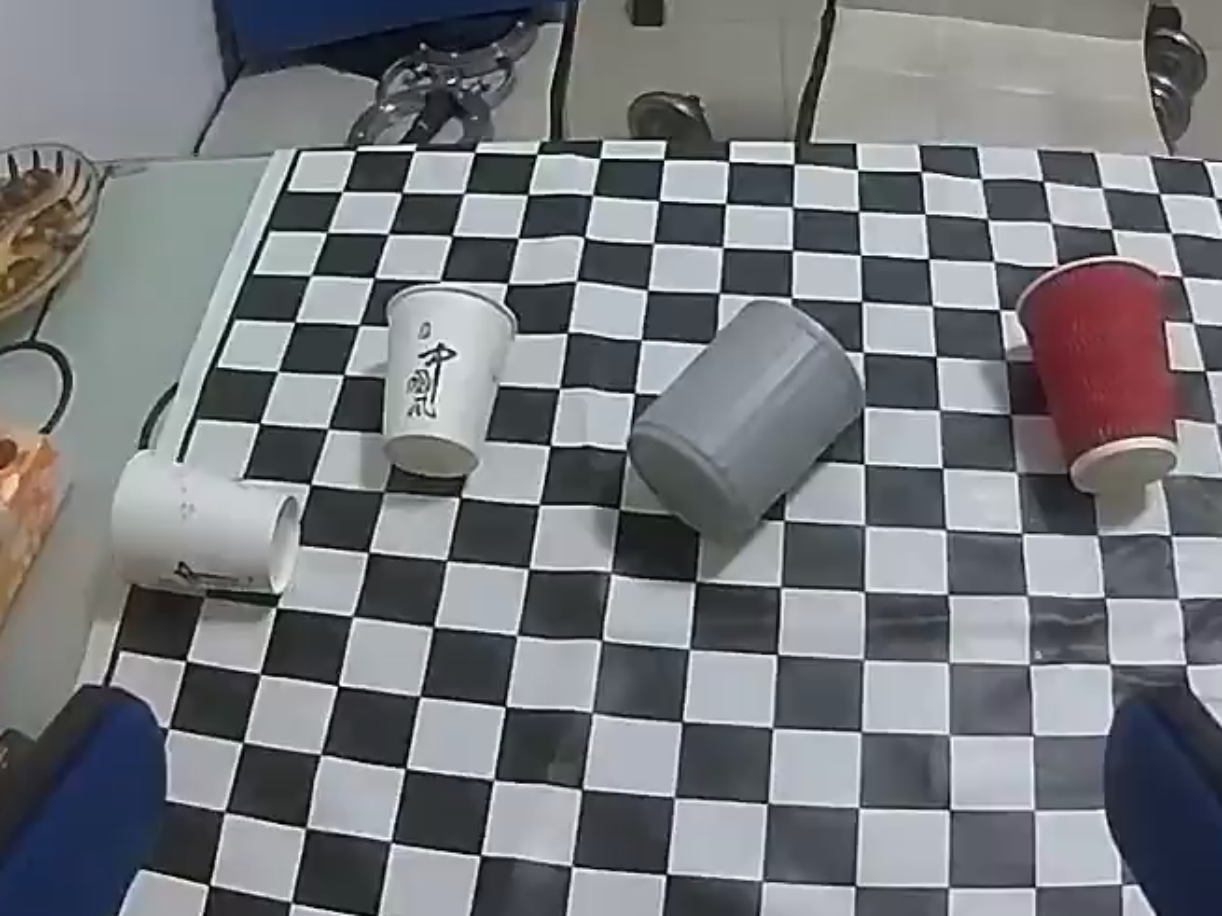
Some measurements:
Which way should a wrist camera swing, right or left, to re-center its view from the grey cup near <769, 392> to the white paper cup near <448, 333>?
left
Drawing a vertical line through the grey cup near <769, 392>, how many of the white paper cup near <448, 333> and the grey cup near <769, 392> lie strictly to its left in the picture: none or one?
one
